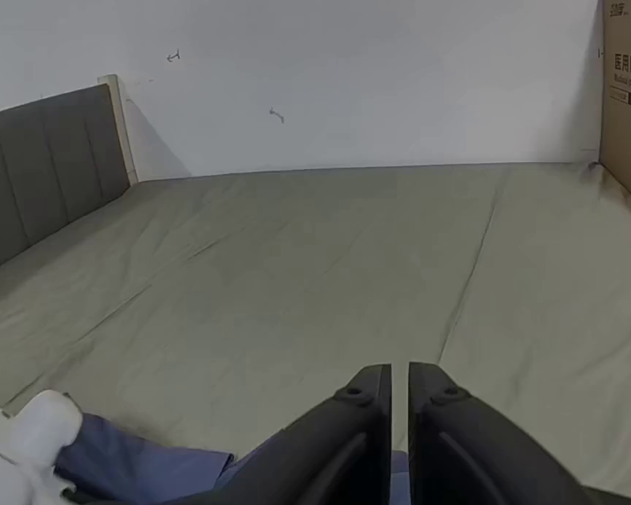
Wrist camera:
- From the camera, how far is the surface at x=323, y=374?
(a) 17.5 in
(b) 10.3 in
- (a)
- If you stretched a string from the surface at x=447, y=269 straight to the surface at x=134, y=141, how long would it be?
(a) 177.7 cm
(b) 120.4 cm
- (b)
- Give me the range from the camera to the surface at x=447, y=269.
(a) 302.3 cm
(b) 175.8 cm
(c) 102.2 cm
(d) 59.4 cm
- (d)
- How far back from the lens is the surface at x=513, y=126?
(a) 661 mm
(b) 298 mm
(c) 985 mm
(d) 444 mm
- (c)
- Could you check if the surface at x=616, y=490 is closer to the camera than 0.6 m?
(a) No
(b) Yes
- (b)
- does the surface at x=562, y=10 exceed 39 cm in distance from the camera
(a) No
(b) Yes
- (b)
